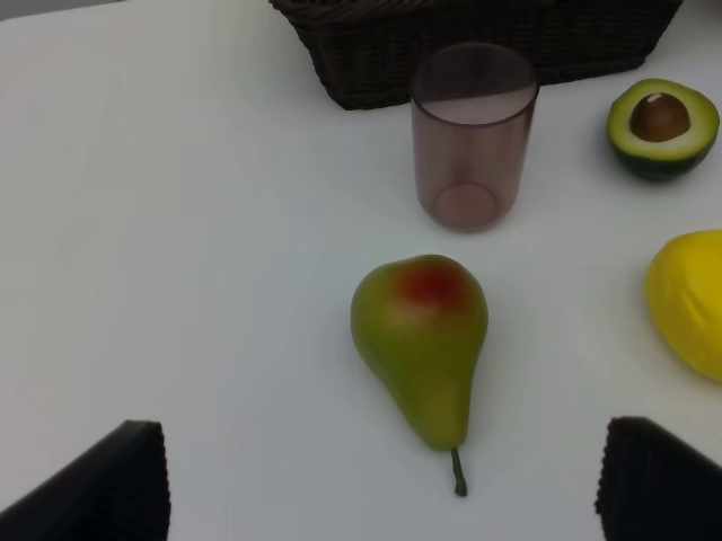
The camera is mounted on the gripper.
Should the operator aim the camera further right or left to push the avocado near column 662, row 124 out of the frame sooner? Return JSON.
Answer:
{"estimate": "left"}
Suppose the cup near column 475, row 90 gets flicked horizontally so it crosses the whole picture before leaving. Does it go right or left? Return JSON.
Answer:
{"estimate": "left"}
Turn the picture a full 360 degrees. Is the pear near column 420, row 316 now to the left or right of the lemon near column 685, row 271? Return JSON.
Answer:
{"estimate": "left"}
Which side of the avocado near column 662, row 124, left or right from the camera's view, can a gripper come in from sideways with no risk of bumping the cup near column 475, row 90? Return JSON.
Answer:
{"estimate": "right"}
